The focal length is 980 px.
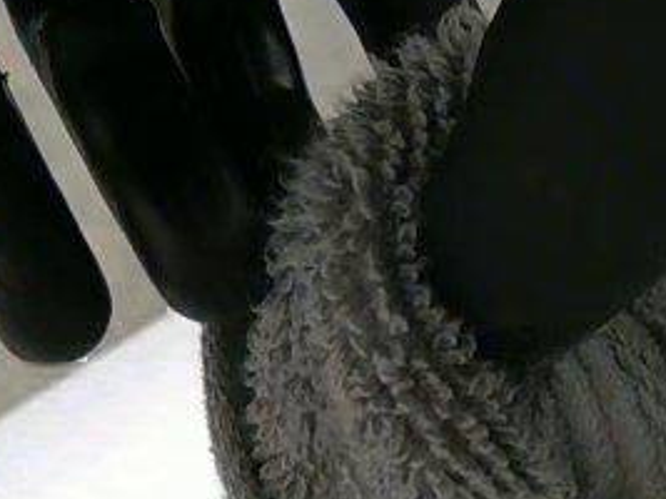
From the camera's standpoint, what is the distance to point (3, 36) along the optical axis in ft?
2.103

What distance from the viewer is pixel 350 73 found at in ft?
2.335

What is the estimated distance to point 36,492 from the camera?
1.907ft

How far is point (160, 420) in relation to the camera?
0.590 m
